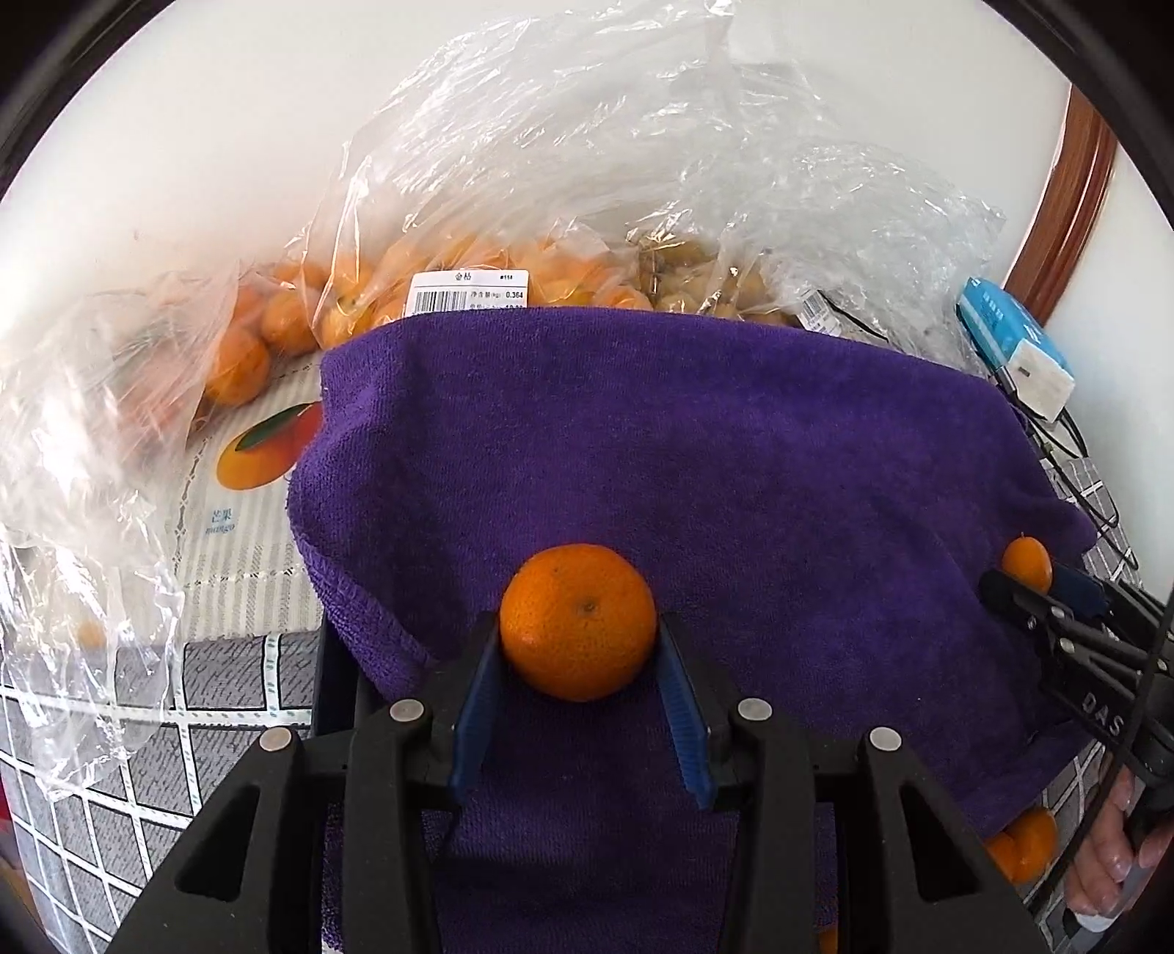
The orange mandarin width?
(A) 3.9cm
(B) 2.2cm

A

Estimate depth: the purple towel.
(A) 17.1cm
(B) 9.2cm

A

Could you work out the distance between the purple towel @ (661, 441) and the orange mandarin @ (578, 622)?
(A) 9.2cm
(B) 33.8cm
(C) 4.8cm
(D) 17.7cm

A

